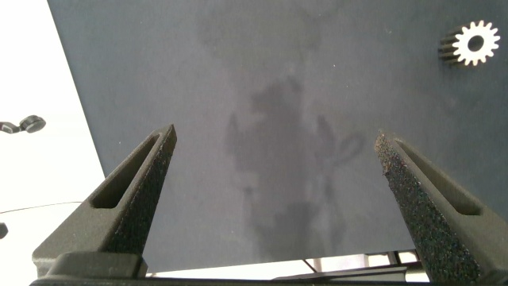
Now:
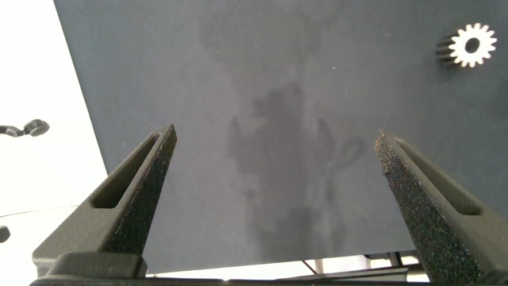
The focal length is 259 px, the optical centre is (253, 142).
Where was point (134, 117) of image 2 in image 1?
[131, 116]
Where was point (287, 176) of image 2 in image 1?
[286, 175]
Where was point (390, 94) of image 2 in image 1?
[391, 93]
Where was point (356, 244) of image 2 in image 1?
[356, 243]
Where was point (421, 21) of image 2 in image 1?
[423, 17]
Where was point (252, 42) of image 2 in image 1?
[251, 39]
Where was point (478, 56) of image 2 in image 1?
[481, 54]
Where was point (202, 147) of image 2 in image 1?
[199, 145]
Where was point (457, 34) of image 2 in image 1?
[461, 32]
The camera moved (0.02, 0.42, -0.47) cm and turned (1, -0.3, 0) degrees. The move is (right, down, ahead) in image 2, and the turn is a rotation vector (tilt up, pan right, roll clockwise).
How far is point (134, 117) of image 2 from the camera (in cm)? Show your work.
In image 1: (131, 116)
Lens distortion: small
Without the rotation = (131, 116) rotated by (-1, 0.3, 0) degrees = (133, 121)
Parallax in y = 121 - 117 = 4 px, too small to triangulate
Depth ≈ 33.7 cm
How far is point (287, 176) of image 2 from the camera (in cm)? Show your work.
In image 1: (286, 175)
Lens distortion: small
Without the rotation = (286, 175) rotated by (-1, 0.3, 0) degrees = (287, 180)
Parallax in y = 180 - 176 = 4 px, too small to triangulate
Depth ≈ 33.5 cm
